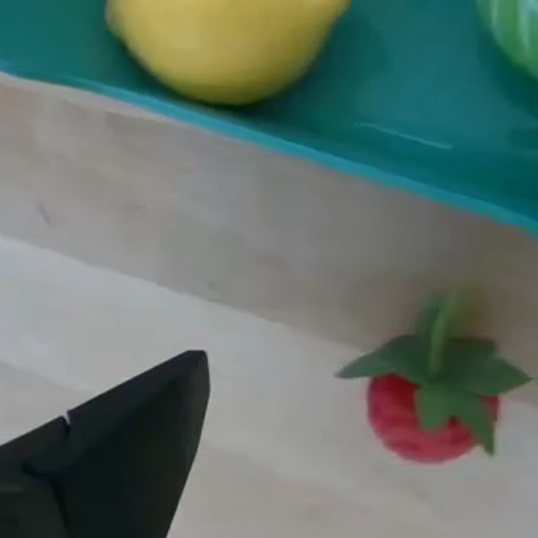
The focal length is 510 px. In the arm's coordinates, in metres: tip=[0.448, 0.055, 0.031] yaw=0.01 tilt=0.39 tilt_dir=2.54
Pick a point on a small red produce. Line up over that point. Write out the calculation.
Small red produce: at (431, 416)
Where the gripper would land: (393, 366)
Error right in the picture ≈ 0.010 m
Error up in the picture ≈ -0.008 m
Picture right, in the arm's axes = (cos(yaw), sin(yaw)) = (cos(0.01), sin(0.01)) = (1.000, 0.010)
Picture up, in the arm's axes = (-sin(yaw), cos(yaw)) = (-0.010, 1.000)
Move = error right × picture right + error up × picture up = 0.010 × (1.000, 0.010) + (-0.008) × (-0.010, 1.000) = (0.010, -0.008) m
Target = tip + move = (0.448, 0.055) + (0.010, -0.008) = (0.458, 0.047) m
Length of the move = √(0.010² + (-0.008)²) = 0.013 m
Lined up before moving (within 0.02 m)? 0.013 < 0.02, so yes
